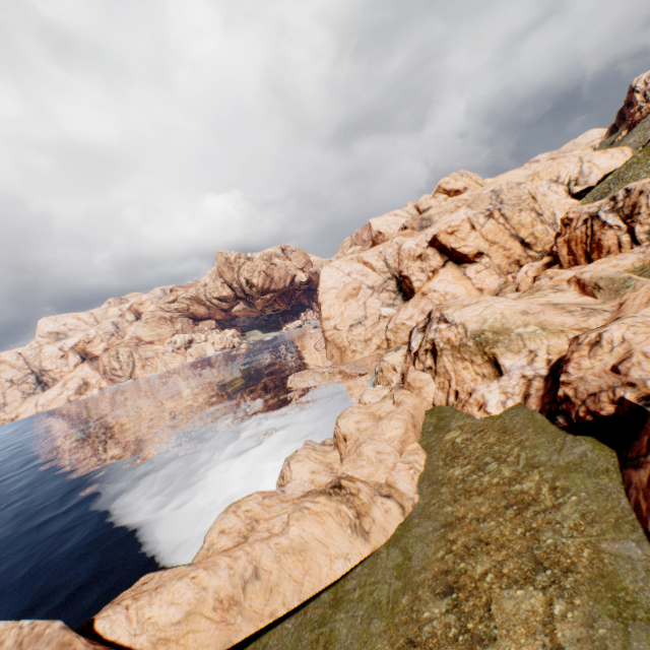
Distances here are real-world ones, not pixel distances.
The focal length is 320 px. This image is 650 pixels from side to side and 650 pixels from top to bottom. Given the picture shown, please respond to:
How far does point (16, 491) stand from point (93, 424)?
31.0m

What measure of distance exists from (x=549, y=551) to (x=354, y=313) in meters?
59.0

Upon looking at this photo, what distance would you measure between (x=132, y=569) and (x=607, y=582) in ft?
80.9

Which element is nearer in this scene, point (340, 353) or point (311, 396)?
point (311, 396)

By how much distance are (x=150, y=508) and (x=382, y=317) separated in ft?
162

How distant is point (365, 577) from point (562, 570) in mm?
7299

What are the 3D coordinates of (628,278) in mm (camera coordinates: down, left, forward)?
(-3648, -23932, 25656)

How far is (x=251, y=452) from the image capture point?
3284 cm

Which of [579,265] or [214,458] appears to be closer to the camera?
[214,458]

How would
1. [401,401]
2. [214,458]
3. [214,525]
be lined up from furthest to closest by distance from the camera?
[214,458] > [401,401] > [214,525]

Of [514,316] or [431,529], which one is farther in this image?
[514,316]

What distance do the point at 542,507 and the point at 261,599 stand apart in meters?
11.0

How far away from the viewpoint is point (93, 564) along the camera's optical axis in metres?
22.3

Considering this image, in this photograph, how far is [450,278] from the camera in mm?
57188

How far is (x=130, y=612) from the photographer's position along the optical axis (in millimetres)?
10945

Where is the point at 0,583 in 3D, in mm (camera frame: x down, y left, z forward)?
(18416, 23120, 23156)

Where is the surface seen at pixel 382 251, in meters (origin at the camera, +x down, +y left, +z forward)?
(-15.96, -12.44, 70.44)

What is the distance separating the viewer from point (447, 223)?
58594 mm

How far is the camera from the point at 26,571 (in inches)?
934

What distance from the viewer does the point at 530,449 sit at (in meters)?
15.4

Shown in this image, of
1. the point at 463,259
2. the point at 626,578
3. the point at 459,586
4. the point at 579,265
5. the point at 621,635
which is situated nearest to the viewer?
the point at 621,635

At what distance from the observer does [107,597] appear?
61.8 ft

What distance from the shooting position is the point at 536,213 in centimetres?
5684
